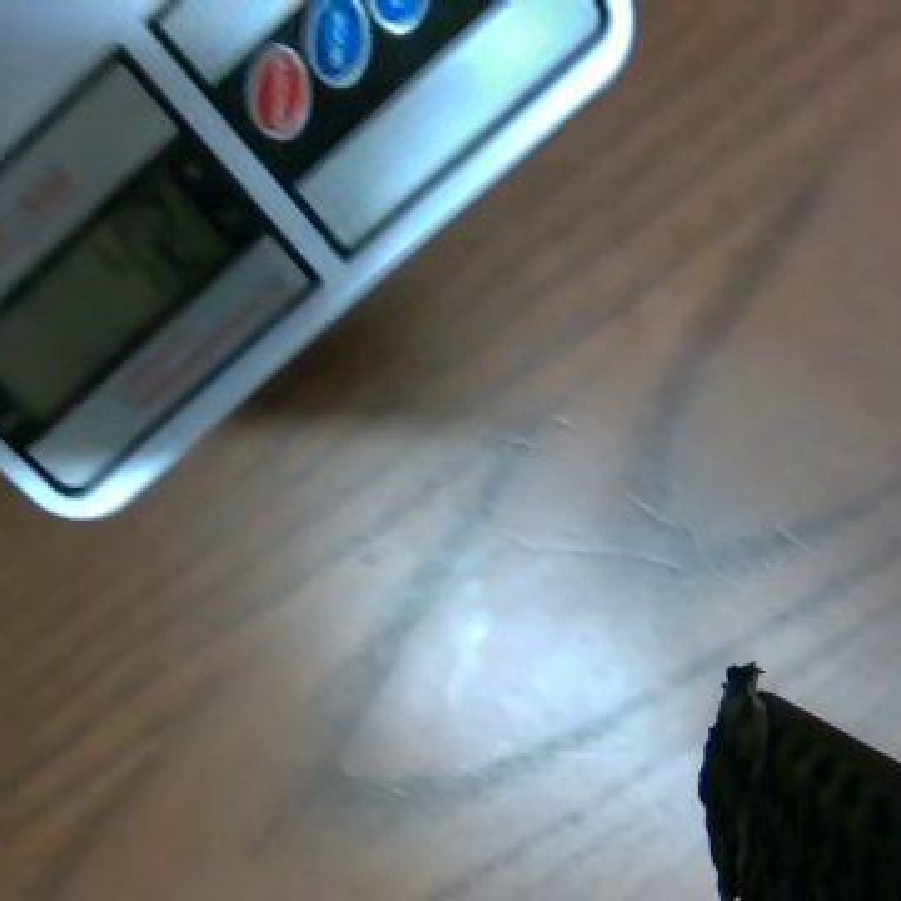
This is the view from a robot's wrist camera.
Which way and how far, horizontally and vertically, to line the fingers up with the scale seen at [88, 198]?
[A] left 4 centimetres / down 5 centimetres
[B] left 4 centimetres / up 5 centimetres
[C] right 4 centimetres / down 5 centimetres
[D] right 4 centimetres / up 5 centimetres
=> B
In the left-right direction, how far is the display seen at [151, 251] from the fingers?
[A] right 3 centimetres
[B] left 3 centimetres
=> B
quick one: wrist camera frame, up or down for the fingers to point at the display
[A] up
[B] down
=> A
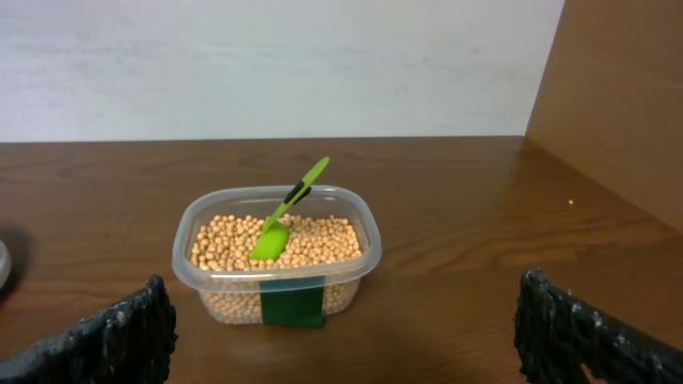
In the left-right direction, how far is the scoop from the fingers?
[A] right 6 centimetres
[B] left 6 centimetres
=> B
